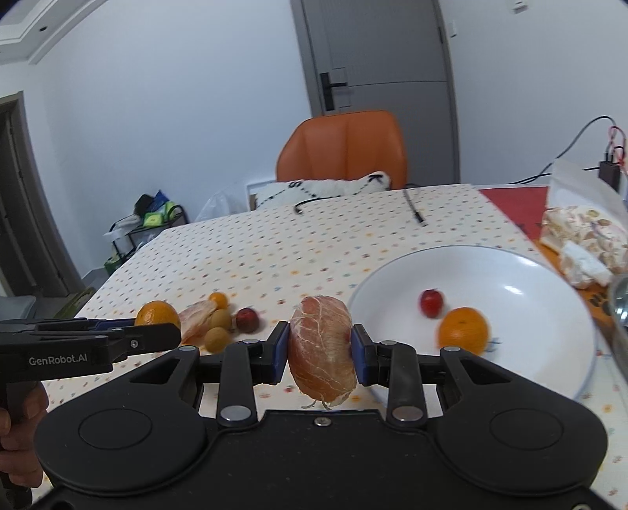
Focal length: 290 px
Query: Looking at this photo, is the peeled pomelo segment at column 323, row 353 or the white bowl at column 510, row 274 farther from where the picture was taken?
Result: The white bowl.
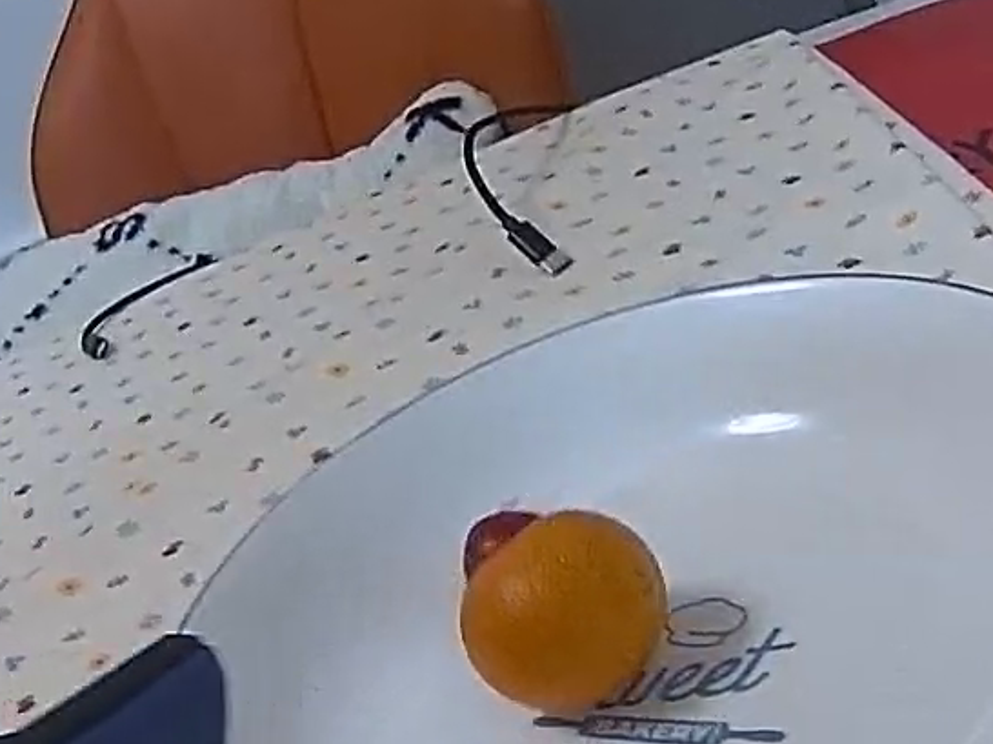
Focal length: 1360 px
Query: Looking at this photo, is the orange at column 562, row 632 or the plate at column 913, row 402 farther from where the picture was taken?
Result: The plate.
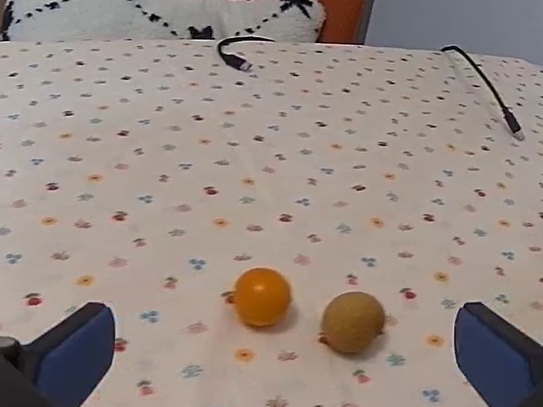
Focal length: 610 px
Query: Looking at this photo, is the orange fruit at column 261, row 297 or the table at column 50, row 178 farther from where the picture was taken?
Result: The table.
